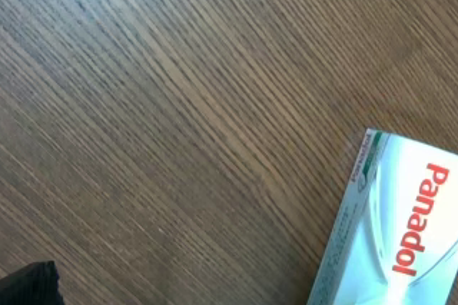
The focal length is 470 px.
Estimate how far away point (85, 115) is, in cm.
18.7
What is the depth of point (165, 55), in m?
0.191
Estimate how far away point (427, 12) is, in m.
0.210
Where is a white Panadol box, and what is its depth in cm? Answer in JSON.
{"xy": [417, 185], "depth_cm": 19.0}
